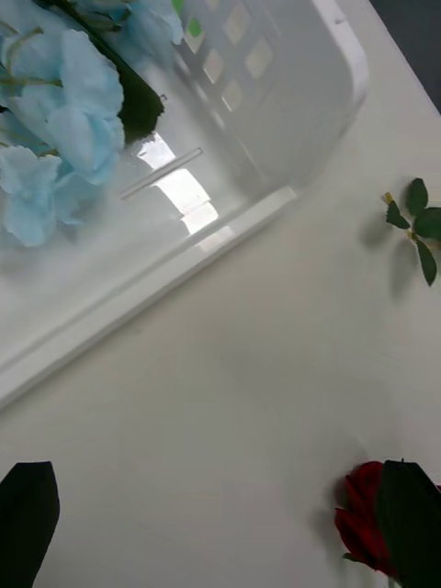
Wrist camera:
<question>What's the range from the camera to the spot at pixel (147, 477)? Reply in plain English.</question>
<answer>About 25.9 cm from the camera.</answer>
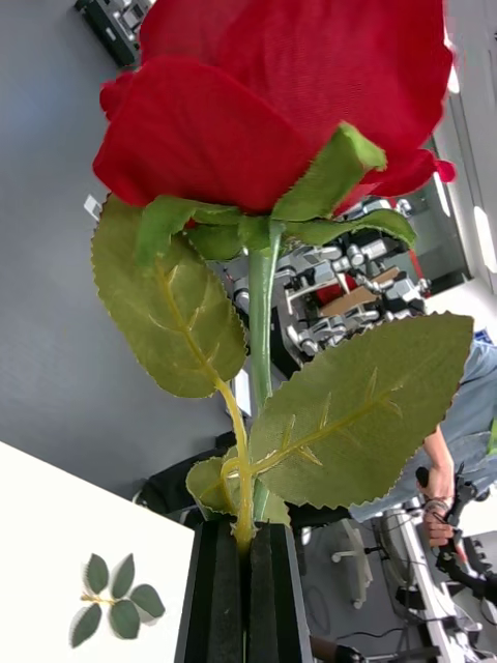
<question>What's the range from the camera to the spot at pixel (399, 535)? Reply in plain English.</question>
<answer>About 270.7 cm from the camera.</answer>
